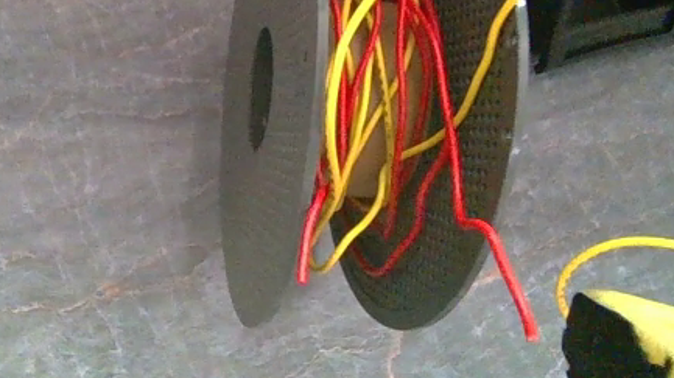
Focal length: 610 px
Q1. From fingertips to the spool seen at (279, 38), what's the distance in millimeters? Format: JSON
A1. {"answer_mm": 129}

